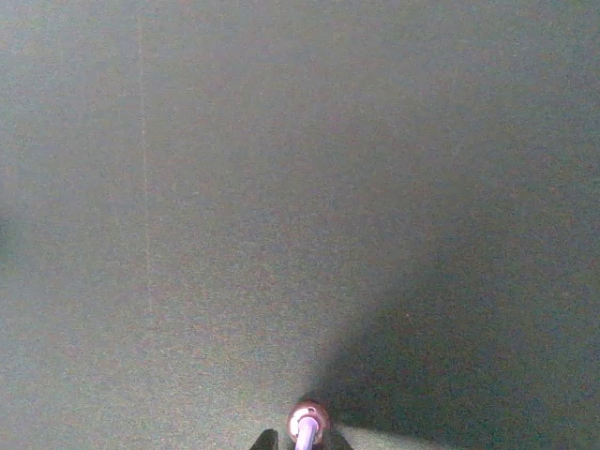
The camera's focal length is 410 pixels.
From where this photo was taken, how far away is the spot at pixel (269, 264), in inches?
5.3
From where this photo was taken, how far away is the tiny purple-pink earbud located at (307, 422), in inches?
4.6
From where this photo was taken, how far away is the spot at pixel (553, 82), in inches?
4.6
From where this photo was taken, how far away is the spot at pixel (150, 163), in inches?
6.2
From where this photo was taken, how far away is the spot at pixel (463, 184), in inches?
4.7
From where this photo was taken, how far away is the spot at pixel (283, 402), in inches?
4.9
